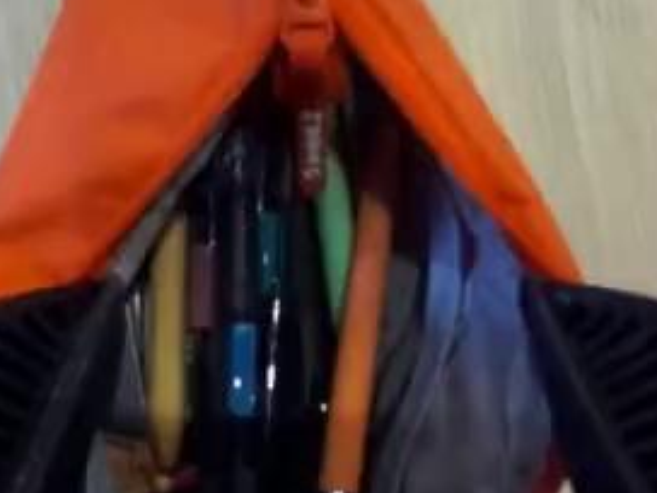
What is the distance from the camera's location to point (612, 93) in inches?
12.22

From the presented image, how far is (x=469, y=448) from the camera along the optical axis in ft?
0.68

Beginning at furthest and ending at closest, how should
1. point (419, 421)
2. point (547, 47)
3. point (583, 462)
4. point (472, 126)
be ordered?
point (547, 47)
point (419, 421)
point (472, 126)
point (583, 462)

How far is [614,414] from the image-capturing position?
0.16 metres

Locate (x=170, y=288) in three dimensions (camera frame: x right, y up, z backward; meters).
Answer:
(-0.042, -0.011, -0.232)

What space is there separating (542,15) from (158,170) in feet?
0.55

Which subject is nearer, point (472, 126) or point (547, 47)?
point (472, 126)

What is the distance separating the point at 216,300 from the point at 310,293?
0.03m

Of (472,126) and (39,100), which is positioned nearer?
(472,126)

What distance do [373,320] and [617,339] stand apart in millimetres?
72

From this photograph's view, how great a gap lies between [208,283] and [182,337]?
1.6 centimetres

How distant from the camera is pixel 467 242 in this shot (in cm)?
21.7

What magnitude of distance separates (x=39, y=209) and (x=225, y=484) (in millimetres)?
84

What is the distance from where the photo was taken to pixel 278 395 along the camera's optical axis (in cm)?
22.7

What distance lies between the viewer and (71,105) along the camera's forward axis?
0.695ft

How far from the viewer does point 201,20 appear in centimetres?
20.9

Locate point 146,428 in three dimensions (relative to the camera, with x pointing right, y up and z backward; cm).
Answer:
(-4.8, -4.8, -23.3)

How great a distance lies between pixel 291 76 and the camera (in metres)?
0.21

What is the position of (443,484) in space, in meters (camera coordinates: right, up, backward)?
(0.027, -0.056, -0.208)

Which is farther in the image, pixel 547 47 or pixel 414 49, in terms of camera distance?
pixel 547 47

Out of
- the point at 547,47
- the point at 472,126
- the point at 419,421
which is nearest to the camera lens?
the point at 472,126

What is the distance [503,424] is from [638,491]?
0.210 feet

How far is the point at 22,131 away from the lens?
0.22m
